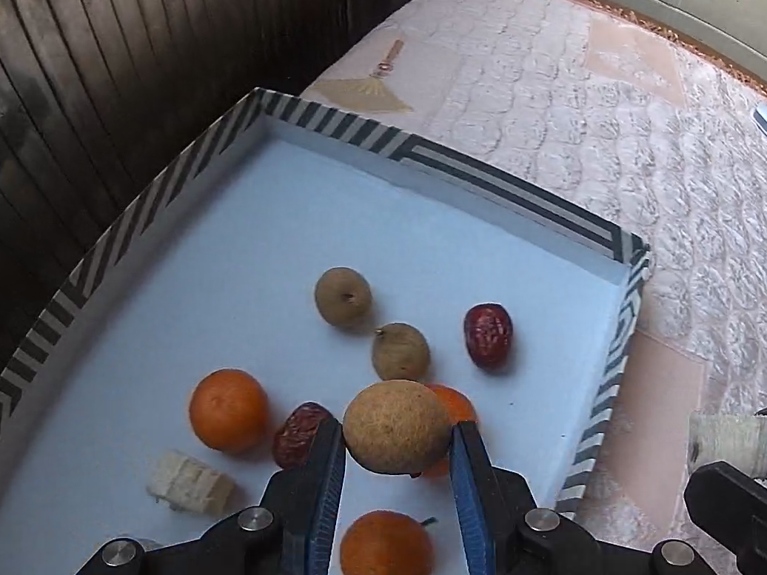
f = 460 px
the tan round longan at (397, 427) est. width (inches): 1.1
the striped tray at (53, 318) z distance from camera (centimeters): 16.4
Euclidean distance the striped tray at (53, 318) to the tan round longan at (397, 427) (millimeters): 166
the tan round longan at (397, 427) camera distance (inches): 4.3
